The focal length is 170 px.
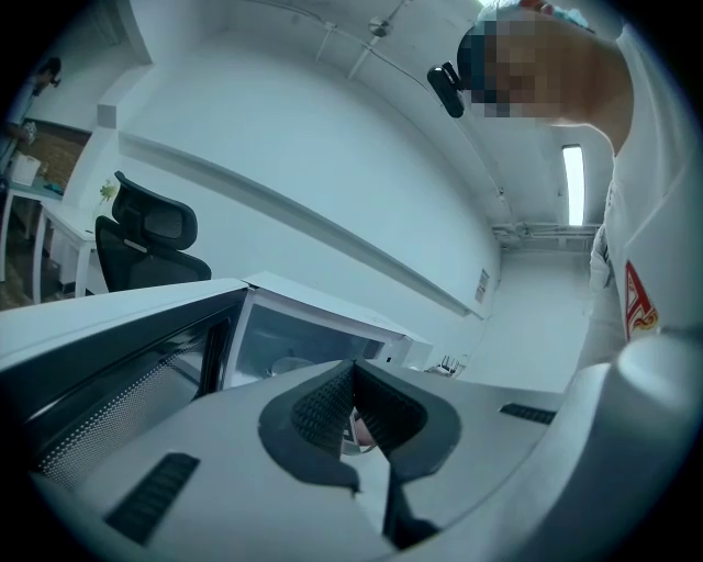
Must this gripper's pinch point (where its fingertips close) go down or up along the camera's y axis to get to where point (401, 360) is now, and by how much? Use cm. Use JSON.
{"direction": "down", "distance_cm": 12.9}

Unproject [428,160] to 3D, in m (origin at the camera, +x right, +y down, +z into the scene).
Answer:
(0.906, -1.400, 1.599)

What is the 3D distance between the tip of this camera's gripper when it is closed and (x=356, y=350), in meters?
0.35

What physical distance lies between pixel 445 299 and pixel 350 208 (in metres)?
1.82

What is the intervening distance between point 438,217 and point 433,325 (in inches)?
56.44

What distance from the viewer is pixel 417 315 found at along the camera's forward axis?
78.33 inches

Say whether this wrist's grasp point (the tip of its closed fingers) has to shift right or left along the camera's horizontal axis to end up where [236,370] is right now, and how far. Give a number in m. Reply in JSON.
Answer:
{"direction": "left", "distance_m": 0.249}

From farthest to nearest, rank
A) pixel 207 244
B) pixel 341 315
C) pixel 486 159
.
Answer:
1. pixel 486 159
2. pixel 207 244
3. pixel 341 315

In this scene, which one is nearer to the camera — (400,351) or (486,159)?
(400,351)

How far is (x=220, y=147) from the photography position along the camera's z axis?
81.4cm

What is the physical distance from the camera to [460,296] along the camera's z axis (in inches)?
84.57

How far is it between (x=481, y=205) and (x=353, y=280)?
96.87 inches

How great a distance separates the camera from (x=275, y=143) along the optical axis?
97.0 centimetres

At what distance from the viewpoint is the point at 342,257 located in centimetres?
147.4

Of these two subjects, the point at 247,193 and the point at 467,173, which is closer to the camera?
the point at 247,193

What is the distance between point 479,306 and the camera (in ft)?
8.13

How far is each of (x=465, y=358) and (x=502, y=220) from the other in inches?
103.20

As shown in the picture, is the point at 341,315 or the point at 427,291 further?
the point at 427,291

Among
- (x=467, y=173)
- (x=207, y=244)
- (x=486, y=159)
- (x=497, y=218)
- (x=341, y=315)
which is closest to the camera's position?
(x=341, y=315)

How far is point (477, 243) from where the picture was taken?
86.50 inches

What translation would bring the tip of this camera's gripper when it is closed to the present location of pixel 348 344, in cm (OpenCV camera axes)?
(-1.7, 14.0, 36.8)

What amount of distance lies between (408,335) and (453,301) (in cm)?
228.4

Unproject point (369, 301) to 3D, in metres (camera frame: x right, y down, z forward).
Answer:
(0.181, 0.218, 1.659)

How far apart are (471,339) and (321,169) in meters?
3.59

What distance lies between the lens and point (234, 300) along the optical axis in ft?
0.62

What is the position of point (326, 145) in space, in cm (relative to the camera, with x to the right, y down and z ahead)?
(-20.2, -109.7, 112.7)

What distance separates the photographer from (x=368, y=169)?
4.287ft
